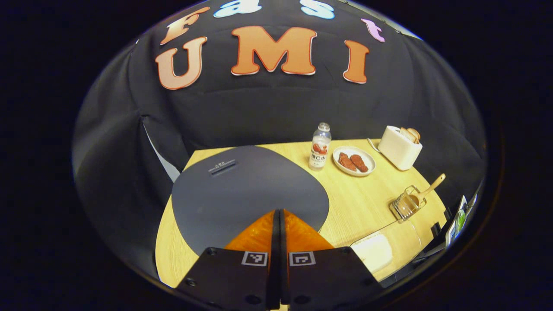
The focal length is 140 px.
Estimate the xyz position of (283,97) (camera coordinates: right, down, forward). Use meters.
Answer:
(0.028, -0.300, 0.557)

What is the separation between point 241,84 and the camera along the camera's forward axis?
1.639 feet

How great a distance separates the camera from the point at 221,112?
0.584 metres

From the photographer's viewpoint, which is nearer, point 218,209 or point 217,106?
point 218,209

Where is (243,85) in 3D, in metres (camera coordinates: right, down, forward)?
(-0.141, -0.349, 0.503)

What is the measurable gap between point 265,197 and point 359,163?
51.7 centimetres

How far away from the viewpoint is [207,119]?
605 mm

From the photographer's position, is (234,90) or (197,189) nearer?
(197,189)

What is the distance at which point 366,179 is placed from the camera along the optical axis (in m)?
0.471

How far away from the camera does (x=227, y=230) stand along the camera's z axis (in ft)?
0.448

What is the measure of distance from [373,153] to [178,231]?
94.4cm

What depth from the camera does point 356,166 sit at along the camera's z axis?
52.9cm

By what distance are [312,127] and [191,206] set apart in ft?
2.137

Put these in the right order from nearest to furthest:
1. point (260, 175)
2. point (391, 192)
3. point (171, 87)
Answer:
point (260, 175), point (391, 192), point (171, 87)

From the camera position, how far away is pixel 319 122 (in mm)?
658

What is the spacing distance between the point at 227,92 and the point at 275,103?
8.91 inches

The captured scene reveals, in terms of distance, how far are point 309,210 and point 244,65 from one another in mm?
601

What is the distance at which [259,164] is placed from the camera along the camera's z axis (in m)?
0.240

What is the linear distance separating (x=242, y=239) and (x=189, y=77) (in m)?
0.700

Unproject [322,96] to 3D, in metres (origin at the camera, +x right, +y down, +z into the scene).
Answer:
(0.212, -0.325, 0.563)

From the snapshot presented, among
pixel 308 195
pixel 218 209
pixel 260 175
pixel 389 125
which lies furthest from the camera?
pixel 389 125

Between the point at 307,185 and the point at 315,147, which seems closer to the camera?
the point at 307,185

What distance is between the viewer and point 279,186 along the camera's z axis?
0.648 ft
